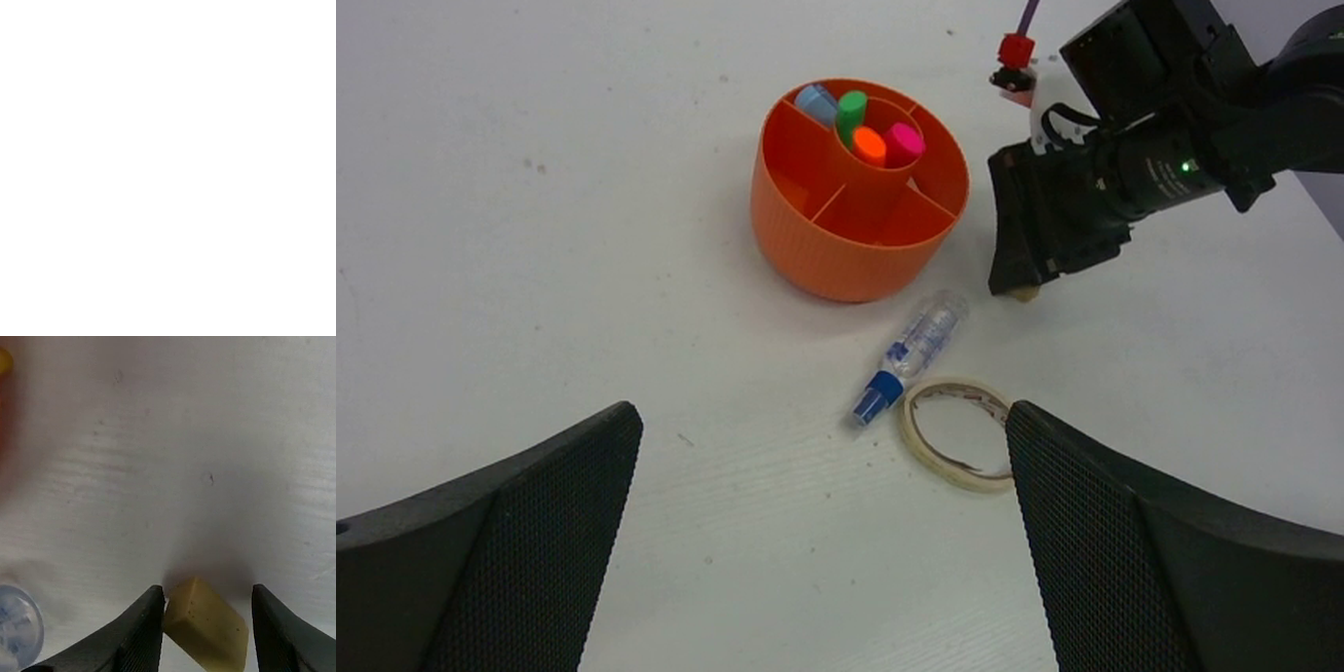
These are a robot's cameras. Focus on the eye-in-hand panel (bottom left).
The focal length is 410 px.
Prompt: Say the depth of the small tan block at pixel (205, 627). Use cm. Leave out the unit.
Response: 13.5

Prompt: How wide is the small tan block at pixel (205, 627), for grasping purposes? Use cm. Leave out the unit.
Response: 2.5

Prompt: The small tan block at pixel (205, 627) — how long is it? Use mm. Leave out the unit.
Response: 37

